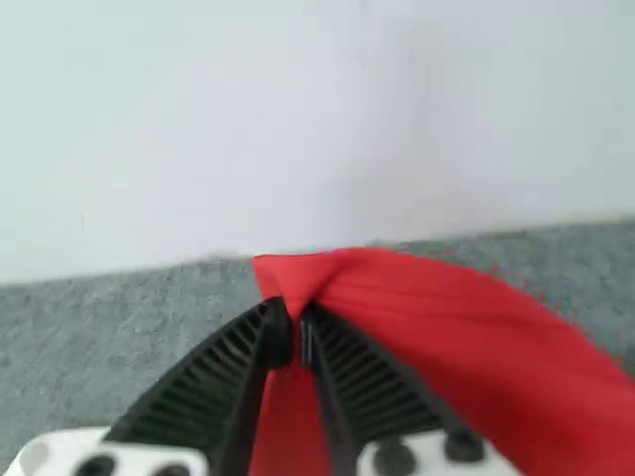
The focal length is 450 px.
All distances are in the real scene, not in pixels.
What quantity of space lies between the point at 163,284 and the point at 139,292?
1.7 cm

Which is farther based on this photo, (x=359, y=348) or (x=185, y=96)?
(x=185, y=96)

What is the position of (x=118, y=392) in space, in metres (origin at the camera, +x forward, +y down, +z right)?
(0.268, 0.091, -0.117)

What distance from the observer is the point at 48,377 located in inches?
11.11

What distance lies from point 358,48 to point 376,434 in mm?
199

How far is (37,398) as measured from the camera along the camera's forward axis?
27.4cm

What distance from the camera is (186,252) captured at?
334mm

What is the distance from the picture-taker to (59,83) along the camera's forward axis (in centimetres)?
25.0

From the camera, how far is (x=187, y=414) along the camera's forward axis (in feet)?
0.28

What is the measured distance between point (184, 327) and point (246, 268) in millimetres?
58

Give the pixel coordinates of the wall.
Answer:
(299, 119)

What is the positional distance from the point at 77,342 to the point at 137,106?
158 millimetres

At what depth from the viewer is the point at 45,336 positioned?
302 millimetres

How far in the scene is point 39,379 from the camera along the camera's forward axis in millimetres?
282

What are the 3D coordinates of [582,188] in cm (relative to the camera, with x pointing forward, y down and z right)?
(28.9, -3.3, 17.2)

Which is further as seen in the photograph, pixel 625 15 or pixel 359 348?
pixel 625 15

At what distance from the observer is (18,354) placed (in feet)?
0.97

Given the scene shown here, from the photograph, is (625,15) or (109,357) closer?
(625,15)
